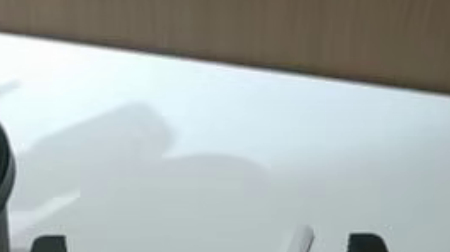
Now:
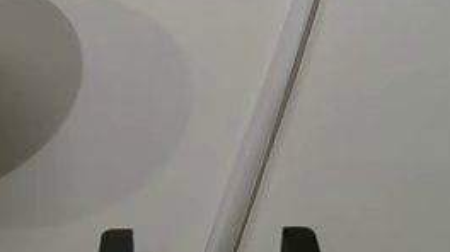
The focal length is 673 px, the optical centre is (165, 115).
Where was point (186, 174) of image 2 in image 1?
out of view
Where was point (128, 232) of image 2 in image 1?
out of view
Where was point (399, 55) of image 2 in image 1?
out of view
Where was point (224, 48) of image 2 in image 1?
out of view
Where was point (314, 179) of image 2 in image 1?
out of view
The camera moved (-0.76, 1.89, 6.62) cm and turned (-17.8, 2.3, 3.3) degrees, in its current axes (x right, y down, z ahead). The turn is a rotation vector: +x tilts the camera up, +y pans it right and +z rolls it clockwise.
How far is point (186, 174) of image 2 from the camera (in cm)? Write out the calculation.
Match in image 1: out of view, so can't triangulate
Estimated depth ≈ 19.9 cm
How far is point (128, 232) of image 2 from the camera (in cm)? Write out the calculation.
Match in image 1: out of view, so can't triangulate
Estimated depth ≈ 17.3 cm
